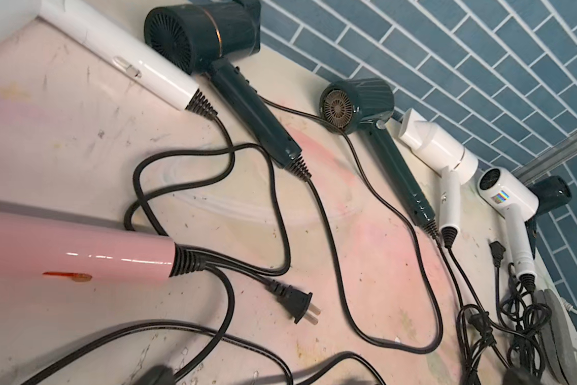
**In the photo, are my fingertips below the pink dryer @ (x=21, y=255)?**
yes

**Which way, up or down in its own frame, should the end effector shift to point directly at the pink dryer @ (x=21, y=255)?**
down

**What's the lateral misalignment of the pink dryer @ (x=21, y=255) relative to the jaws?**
7.0 inches to the left

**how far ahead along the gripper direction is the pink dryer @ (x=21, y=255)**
around 3.5 inches

